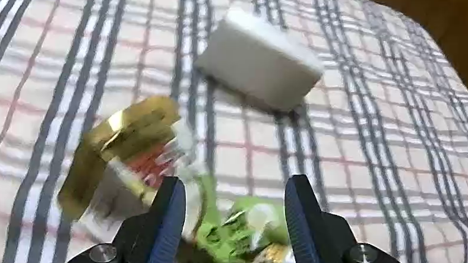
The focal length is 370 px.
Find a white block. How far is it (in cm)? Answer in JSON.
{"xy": [261, 57], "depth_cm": 24.8}
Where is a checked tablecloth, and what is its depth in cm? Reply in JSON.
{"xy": [12, 59], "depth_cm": 21.9}
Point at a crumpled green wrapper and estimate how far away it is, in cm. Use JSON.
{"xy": [231, 261], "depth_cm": 16.3}
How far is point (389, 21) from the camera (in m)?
0.453
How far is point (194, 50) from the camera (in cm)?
28.8
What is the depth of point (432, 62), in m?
0.428
